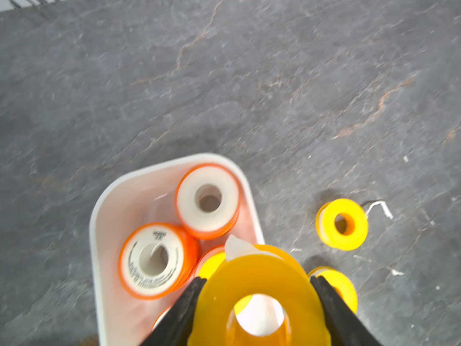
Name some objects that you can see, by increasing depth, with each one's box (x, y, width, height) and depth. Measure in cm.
orange and white spool: [118, 223, 82, 77]; 20.6 cm
orange and white spool: [175, 164, 66, 76]; 22.8 cm
white plastic tray: [89, 154, 176, 192]; 23.5 cm

